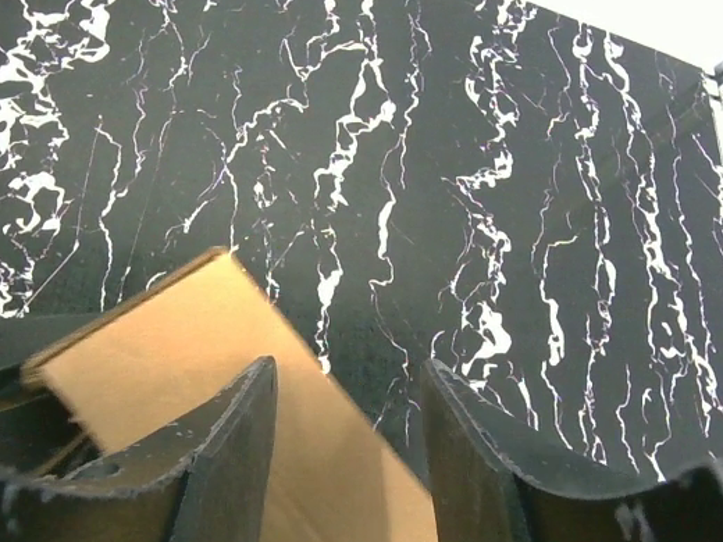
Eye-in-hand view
Input: Is the separation between point column 576, row 236 and the camera under 75 cm? Answer yes or no.
Output: Yes
Input: Is the separation between point column 78, row 213 and the camera under 25 cm? Answer yes or no.
Output: No
Input: Is the separation between point column 132, row 167 and the camera under 18 cm? Answer yes or no.
Output: No
